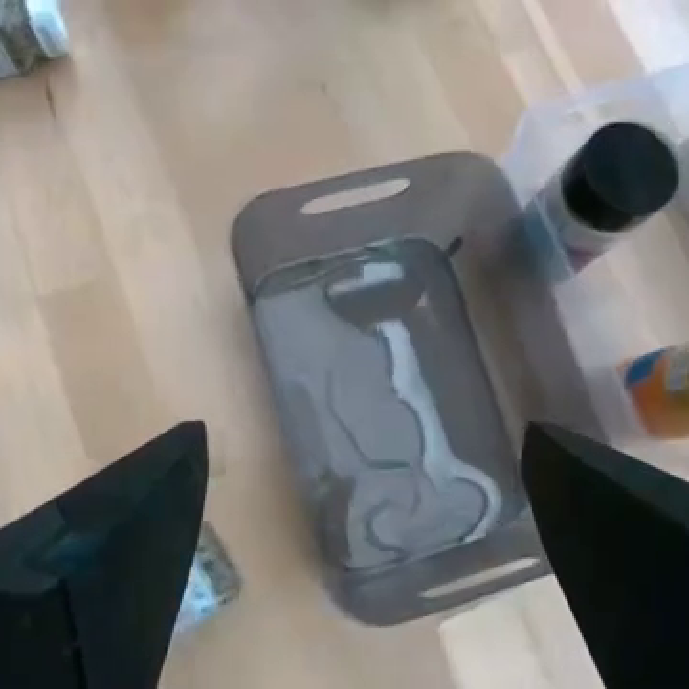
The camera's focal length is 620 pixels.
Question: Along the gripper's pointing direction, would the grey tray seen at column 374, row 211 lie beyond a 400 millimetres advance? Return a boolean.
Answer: False

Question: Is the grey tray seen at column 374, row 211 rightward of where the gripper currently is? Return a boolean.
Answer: True

